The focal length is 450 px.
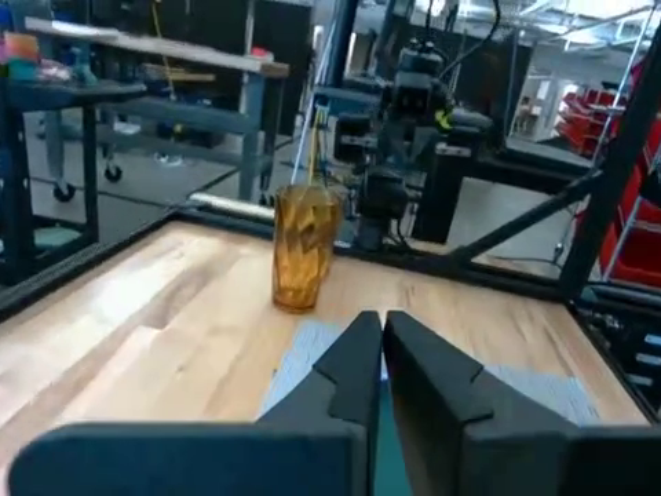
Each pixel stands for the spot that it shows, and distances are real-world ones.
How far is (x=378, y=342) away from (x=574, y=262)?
805 mm

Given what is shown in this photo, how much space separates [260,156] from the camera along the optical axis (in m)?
3.094

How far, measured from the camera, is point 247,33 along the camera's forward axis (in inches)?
125.13

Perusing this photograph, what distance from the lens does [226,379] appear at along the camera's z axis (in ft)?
1.515

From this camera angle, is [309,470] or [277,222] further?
[277,222]

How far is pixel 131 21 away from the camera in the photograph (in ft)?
9.890

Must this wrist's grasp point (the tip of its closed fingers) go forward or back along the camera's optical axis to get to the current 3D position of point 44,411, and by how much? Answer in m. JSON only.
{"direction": "forward", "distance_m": 0.280}

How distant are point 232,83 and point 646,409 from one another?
2.989 metres

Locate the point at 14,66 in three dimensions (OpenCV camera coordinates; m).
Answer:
(-1.046, -0.600, 1.496)

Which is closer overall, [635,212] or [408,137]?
[408,137]

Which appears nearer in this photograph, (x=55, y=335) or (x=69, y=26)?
(x=55, y=335)

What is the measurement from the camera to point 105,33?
2.691 meters

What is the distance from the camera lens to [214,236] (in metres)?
0.825

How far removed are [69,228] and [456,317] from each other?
82.36 inches

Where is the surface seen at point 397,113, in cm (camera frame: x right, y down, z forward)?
(8.8, -17.7, 58.8)

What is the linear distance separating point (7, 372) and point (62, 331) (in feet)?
0.246

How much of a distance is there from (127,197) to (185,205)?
2.592 meters

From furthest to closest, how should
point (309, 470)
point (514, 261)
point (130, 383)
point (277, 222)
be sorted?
point (514, 261) → point (277, 222) → point (130, 383) → point (309, 470)

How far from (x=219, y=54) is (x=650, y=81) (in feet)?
8.234

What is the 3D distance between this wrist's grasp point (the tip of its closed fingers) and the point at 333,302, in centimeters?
55.3

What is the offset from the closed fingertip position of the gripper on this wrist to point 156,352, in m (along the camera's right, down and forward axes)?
(-0.202, 0.093, 0.378)

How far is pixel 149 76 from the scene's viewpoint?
2.953 metres

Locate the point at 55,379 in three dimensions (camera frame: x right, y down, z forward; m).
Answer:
(-0.261, 0.125, 0.425)

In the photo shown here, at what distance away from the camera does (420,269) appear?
0.820m

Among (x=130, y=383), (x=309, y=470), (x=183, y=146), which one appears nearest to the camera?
(x=309, y=470)

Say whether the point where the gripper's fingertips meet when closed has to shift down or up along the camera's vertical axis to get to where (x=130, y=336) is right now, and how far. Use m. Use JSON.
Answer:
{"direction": "down", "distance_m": 0.080}

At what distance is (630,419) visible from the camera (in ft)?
1.638
